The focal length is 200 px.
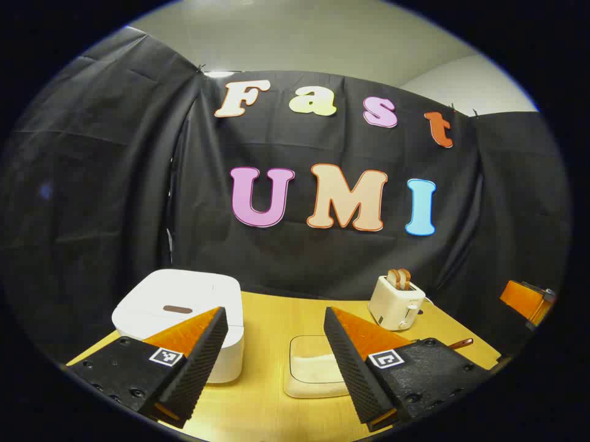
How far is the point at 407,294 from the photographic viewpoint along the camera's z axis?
473 millimetres

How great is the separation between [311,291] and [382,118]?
0.99 meters

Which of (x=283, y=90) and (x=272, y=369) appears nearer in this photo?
(x=272, y=369)

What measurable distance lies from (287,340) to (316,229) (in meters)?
0.51

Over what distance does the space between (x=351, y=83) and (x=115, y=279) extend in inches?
57.31

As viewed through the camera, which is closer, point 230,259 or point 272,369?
point 272,369

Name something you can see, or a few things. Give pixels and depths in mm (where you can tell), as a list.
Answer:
- white rice cooker (181, 310)
- cream toaster (396, 301): 480 mm
- wooden table (268, 320): 546 mm

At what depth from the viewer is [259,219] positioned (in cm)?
84.6

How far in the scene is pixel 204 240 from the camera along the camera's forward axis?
32.84 inches

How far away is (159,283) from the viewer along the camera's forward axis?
0.33 m

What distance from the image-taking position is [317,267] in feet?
2.78

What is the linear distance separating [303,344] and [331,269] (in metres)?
0.45

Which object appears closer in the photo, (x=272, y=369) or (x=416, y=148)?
(x=272, y=369)

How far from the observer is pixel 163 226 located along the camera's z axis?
77.7 cm

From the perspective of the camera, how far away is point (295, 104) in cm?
79.9

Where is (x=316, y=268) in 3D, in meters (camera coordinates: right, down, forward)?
(0.099, 0.239, 0.849)

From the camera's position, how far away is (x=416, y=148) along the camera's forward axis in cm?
74.7

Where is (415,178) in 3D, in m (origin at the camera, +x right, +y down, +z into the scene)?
(0.548, -0.218, 0.758)
